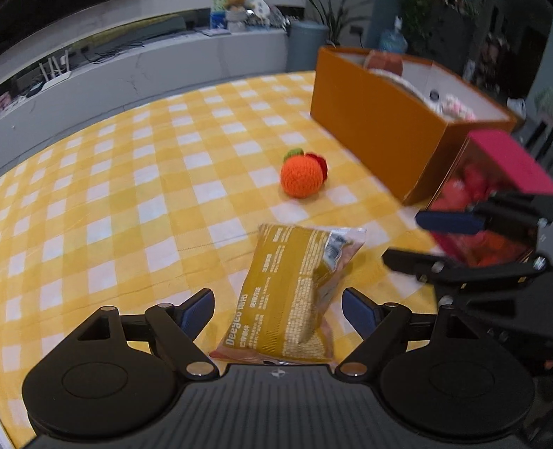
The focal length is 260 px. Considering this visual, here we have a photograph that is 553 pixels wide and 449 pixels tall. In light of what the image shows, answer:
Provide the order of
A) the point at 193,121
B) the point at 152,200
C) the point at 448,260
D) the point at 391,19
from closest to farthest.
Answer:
the point at 448,260, the point at 152,200, the point at 193,121, the point at 391,19

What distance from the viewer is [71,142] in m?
0.316

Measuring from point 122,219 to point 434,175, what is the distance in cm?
32.8

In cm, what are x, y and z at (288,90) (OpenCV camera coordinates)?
(2.0, -24.0, 42.7)

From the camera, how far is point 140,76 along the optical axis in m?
1.165

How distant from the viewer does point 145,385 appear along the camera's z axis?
49 mm

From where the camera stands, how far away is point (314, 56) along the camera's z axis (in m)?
1.382

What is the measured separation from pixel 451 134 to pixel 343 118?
151 millimetres

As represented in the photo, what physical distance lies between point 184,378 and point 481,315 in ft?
0.391

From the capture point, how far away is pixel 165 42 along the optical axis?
1.169 meters

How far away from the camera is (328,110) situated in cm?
33.5

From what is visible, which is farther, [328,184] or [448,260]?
[328,184]

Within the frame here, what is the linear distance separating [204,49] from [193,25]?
0.307 meters

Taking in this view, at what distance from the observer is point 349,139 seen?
0.318 meters

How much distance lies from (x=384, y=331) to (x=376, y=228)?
18.3cm

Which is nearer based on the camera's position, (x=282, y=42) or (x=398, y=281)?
(x=398, y=281)

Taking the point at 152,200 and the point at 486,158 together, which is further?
the point at 152,200

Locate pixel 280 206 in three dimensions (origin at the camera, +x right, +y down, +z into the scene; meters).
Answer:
(0.004, -0.017, 0.251)

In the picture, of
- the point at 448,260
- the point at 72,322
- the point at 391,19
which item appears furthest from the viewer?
the point at 391,19

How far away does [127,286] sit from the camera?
0.187 metres

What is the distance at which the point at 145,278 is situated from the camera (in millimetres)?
193

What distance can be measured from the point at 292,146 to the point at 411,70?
1.005ft

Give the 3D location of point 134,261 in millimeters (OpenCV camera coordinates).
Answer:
(-123, 31, 202)
